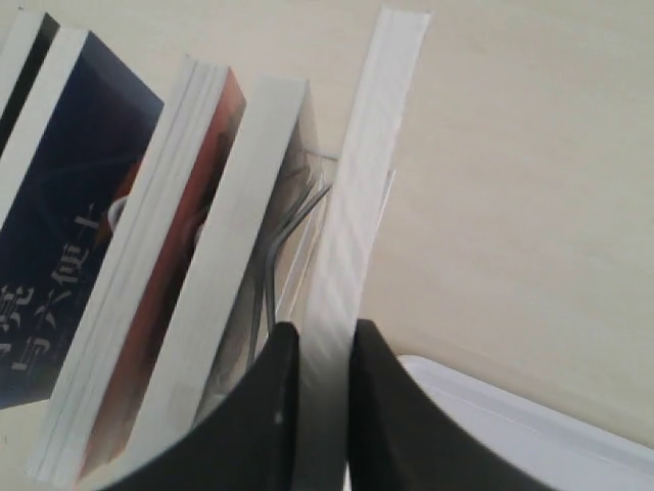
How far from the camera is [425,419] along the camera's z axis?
0.078 meters

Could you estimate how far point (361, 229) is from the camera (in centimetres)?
10.6

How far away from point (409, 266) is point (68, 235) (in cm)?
22.8

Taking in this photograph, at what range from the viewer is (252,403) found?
8.1 cm

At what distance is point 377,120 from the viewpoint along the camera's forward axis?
4.42 inches

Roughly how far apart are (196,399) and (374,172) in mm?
88

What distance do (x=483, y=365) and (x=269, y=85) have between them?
259 mm

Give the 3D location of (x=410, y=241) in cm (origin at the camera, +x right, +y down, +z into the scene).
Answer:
(6.1, 1.3, 36.3)

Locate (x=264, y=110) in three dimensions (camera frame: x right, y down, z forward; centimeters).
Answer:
(-2.0, -3.7, 16.4)

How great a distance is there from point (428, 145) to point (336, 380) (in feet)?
0.985

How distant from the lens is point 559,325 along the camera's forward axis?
13.56 inches

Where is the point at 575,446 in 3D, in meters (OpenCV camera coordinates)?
(0.160, 0.142, 0.325)

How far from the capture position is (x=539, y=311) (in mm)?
347

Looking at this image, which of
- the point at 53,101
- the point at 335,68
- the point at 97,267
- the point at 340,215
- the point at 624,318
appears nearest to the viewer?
the point at 340,215

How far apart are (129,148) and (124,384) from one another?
0.360 feet

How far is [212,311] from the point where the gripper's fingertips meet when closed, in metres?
0.047

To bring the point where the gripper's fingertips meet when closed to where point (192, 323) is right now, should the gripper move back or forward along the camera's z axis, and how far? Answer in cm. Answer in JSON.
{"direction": "forward", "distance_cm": 3.2}

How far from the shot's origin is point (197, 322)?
0.152 meters

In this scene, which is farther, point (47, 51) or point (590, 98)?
point (590, 98)

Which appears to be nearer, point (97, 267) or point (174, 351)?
point (174, 351)

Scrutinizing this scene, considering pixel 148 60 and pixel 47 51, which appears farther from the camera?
pixel 148 60

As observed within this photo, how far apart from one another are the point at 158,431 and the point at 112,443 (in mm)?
25

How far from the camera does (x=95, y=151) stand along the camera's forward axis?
0.203m

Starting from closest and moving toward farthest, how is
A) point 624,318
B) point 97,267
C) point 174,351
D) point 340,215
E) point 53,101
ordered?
point 340,215 < point 174,351 < point 53,101 < point 97,267 < point 624,318

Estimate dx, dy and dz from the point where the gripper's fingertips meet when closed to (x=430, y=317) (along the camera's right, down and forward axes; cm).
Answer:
(7.4, 3.3, 23.2)

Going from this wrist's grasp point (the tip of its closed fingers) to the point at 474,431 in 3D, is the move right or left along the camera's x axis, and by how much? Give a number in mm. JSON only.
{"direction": "right", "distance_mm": 98}

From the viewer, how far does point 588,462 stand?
1.058 feet
